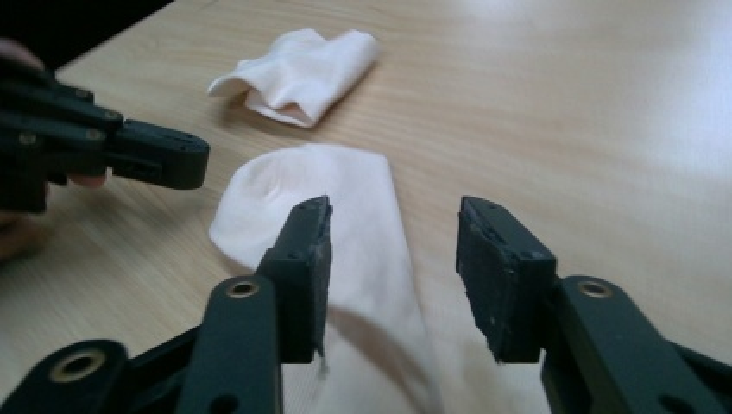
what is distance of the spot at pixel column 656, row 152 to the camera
Roughly 16.4 cm.

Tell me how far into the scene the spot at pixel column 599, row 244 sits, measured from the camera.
The depth is 14.3 cm.

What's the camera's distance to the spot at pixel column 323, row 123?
22.9 cm from the camera.

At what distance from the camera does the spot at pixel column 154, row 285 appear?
The camera is 17.7 cm from the spot at pixel column 154, row 285.

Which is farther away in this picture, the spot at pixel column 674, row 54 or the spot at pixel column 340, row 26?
It would be the spot at pixel column 340, row 26.

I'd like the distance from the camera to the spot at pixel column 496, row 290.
Maybe 7.8 cm.

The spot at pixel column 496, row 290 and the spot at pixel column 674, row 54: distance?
The distance is about 21.0 cm.

